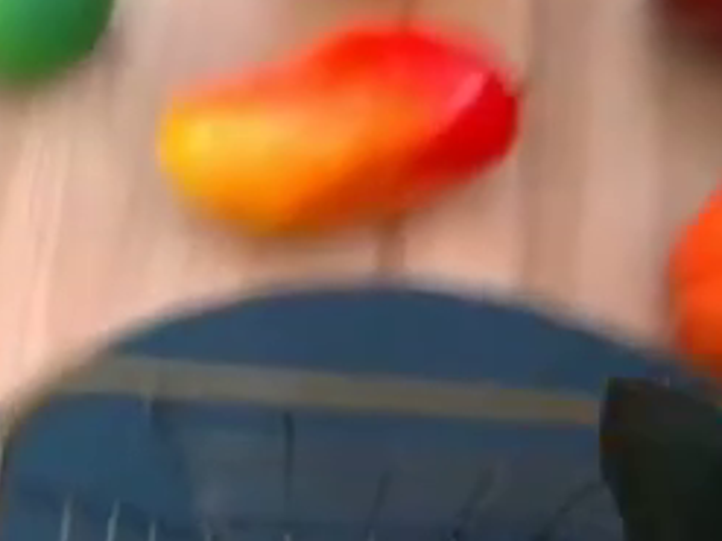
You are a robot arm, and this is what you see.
**If I'm looking through this camera, how far away is pixel 483,378?**
32.7 centimeters

**Work out how much farther pixel 45,97 lies from the camera than pixel 127,521 does.**
5.4 centimeters

**Estimate how far from the lens pixel 694,182 is.**
35.6 centimeters

**For this image, determine the depth of pixel 287,472.**
31.3 centimeters

**How far does pixel 45,97 sit from pixel 635,194?**
22.3 centimeters

**Are the camera and pixel 635,194 separated by more than 57 centimeters?**
Nope

**Please compute the straight-line distance between pixel 694,182 and pixel 127,521.**
23.0 centimeters

**please estimate depth for pixel 635,288**
34.2 centimeters

